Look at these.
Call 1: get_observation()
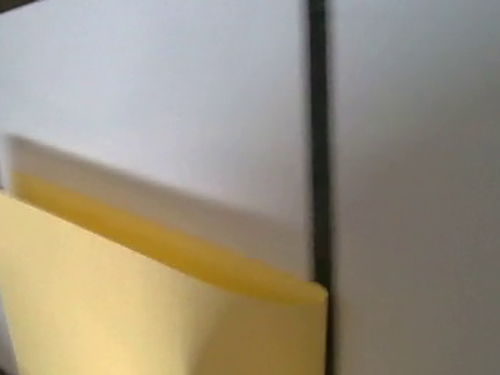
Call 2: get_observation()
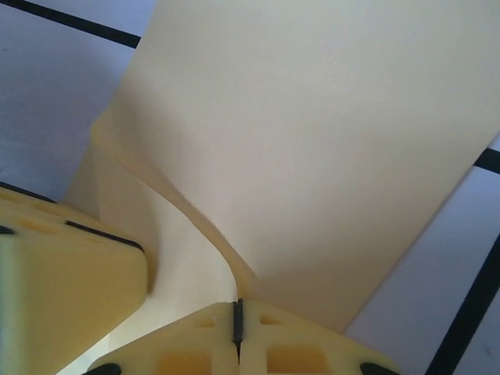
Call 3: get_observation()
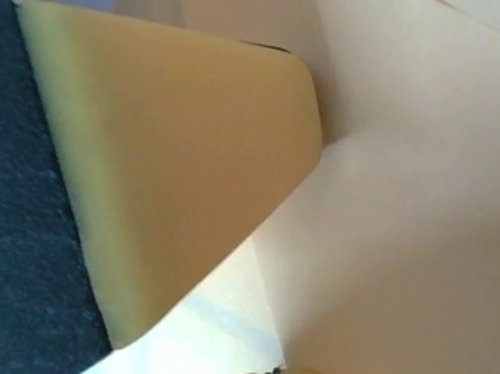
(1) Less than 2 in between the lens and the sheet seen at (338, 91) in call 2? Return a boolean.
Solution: false
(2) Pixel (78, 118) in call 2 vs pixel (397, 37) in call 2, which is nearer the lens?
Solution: Pixel (397, 37) in call 2 is the nearer one.
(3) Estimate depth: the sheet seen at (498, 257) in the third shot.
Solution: It's about 2.9 in away.
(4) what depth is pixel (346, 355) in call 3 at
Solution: About 3.5 in from the camera.
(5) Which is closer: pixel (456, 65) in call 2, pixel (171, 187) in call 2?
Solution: Pixel (456, 65) in call 2, I think.
